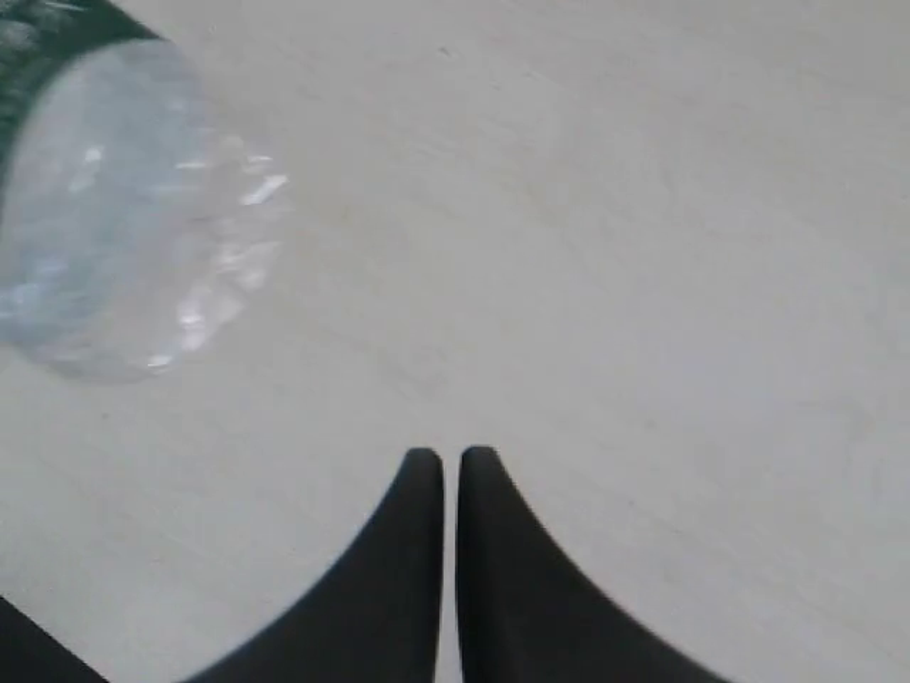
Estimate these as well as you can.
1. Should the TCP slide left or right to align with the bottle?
left
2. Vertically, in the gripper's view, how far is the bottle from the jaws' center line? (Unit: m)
up 0.006 m
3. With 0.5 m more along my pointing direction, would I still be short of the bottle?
nope
